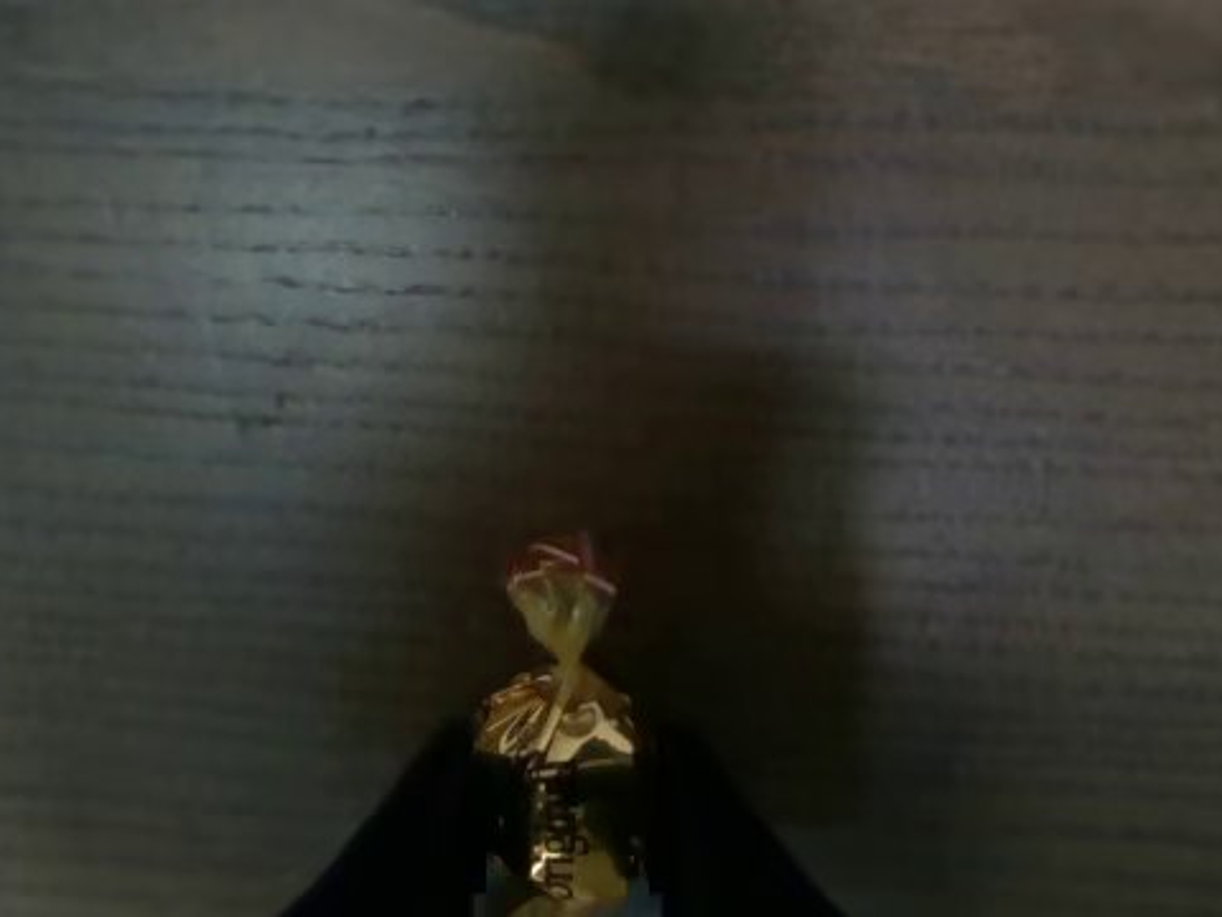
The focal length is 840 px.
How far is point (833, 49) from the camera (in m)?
0.081
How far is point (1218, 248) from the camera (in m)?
0.084
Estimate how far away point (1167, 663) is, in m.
0.093
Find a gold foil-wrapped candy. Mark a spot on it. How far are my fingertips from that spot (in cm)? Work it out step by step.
Where the fingertips would meet: at (586, 723), depth ≈ 9.9 cm
Gold foil-wrapped candy: at (556, 737), depth ≈ 8.1 cm
Forward = object depth - fingertip depth = 8.1 - 9.9 = -1.8 cm
Right of the fingertips ≈ -0.3 cm
Down from the fingertips ≈ -0.4 cm
Distance = √(forward² + right² + down²) = √((-1.8)² + (-0.3)² + (-0.4)²) = 1.9 cm
